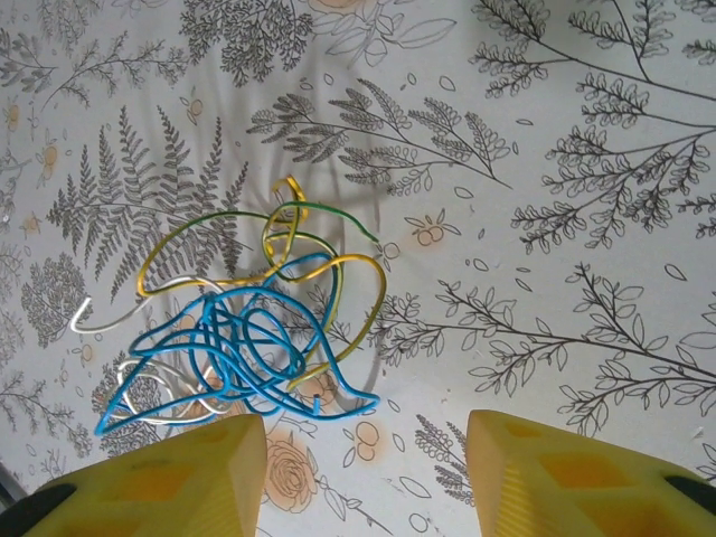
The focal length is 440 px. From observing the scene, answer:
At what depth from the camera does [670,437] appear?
0.363 ft

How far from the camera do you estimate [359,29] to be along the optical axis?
0.160 metres

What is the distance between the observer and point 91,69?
0.794 feet

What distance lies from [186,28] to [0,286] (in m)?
0.213

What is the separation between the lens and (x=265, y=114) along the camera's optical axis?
0.180 meters

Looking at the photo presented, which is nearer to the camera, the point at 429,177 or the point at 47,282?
the point at 429,177

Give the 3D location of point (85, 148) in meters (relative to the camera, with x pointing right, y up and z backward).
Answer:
(-0.154, 0.067, -0.242)

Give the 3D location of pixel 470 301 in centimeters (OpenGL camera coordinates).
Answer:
(3.4, -1.0, -13.7)

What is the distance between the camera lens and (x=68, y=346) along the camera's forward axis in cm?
24.3

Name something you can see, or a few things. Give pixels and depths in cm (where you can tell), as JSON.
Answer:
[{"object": "tabletop", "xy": [559, 168], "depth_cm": 12.6}, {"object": "cables", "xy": [241, 324]}]

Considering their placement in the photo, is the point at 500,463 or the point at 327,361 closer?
the point at 500,463

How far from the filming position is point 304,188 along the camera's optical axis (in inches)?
6.64

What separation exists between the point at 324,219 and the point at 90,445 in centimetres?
18.5

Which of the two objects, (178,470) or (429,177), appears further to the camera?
(429,177)

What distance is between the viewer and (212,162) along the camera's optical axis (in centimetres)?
19.3

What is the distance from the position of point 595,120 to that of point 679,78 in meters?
0.021

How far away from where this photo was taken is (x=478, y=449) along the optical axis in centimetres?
8.7

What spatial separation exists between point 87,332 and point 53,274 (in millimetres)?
48
